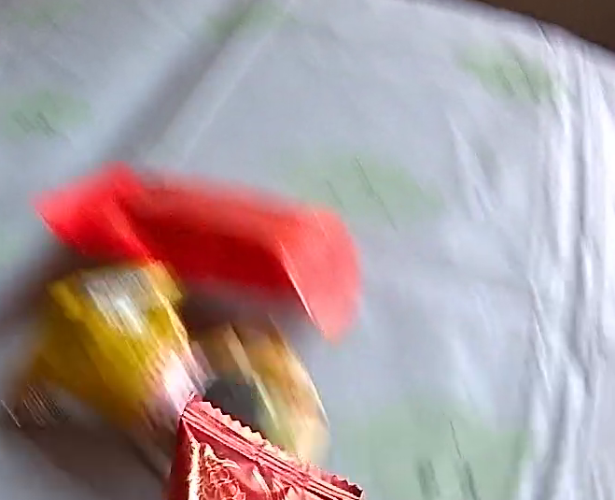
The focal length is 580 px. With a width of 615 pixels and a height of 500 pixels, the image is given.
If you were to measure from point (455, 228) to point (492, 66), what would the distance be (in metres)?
0.129

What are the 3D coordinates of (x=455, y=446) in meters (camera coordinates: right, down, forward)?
(0.052, 0.063, 0.181)

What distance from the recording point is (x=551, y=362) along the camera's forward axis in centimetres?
20.1

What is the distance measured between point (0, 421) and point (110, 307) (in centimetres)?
6.7

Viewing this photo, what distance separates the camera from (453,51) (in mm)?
315

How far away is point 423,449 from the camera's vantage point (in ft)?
0.591

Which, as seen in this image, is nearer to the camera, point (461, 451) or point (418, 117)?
point (461, 451)

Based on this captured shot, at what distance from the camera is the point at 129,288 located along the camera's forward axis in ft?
0.599

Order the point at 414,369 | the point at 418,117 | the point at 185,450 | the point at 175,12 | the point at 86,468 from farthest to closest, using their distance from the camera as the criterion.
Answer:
1. the point at 175,12
2. the point at 418,117
3. the point at 414,369
4. the point at 86,468
5. the point at 185,450

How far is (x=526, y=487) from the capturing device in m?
0.172

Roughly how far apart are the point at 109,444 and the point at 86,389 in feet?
0.092

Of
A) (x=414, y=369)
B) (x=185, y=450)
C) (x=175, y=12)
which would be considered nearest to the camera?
(x=185, y=450)

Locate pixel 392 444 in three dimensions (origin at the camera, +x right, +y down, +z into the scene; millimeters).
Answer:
(29, 63, 181)

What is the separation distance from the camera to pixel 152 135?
0.275 metres

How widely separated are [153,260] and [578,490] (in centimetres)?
16.8

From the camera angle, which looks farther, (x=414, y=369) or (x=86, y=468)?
(x=414, y=369)

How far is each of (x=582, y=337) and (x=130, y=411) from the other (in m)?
0.170

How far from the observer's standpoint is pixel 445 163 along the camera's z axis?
0.260 m

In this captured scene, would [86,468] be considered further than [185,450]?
Yes

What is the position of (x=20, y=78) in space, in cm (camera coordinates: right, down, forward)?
(-17.1, -11.8, 31.9)

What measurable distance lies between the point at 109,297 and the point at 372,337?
9.3cm

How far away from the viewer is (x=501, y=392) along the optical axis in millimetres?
193

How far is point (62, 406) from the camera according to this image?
0.556 ft
